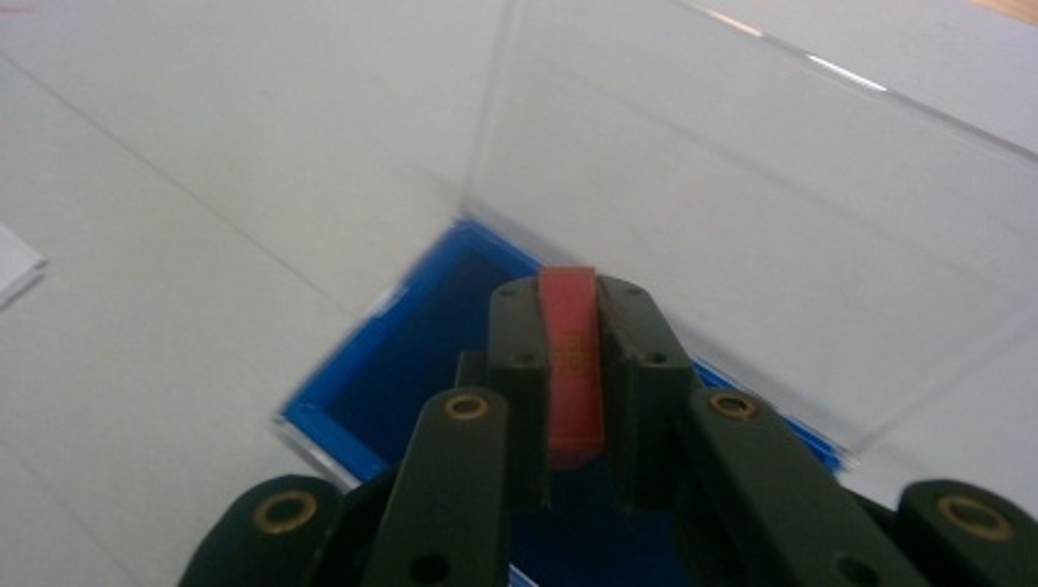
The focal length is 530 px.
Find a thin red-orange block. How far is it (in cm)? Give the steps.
Location: (566, 287)
Opposite edges: (566, 266), (576, 464)
Size in the image = √((576 - 566)² + (464 - 266)²) = 198 px
Real size ≈ 4.0 cm
Distance = focal length × real size / size in the image = 530 × 4.0 / 198 = 10.7 cm
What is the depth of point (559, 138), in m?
0.215
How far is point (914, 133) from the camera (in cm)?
22.1
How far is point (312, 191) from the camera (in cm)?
20.0
